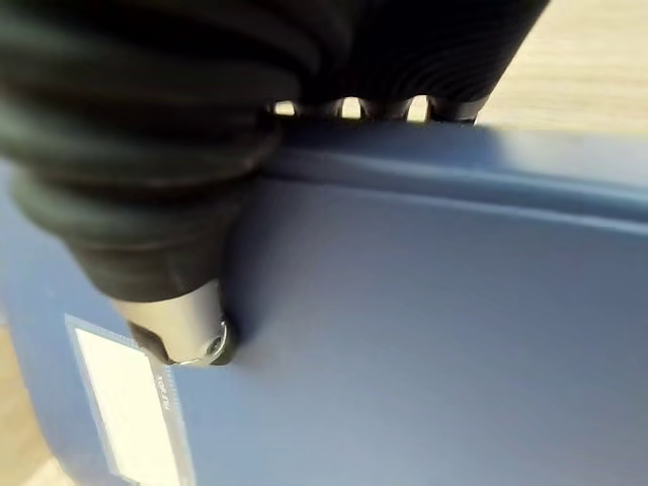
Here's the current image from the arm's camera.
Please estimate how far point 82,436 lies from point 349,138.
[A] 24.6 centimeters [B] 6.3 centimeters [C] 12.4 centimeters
[A]
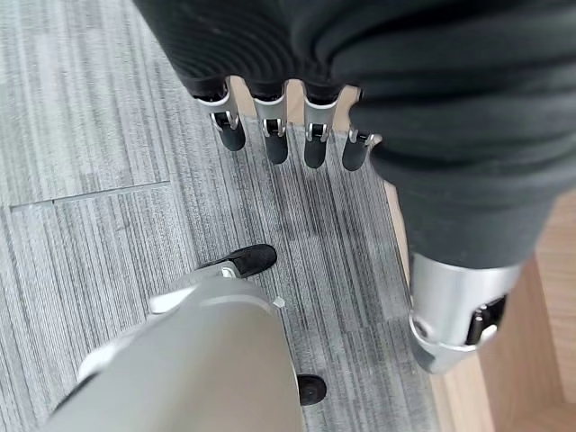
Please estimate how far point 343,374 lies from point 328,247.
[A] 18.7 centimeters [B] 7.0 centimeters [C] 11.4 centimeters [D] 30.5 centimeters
[D]
